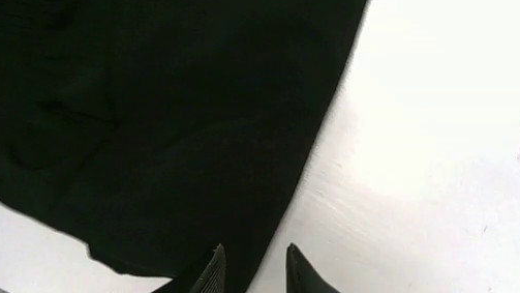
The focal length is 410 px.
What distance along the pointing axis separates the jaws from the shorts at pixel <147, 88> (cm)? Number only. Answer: 14.8
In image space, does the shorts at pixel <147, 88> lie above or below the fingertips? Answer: above
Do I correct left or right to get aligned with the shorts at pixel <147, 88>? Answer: left
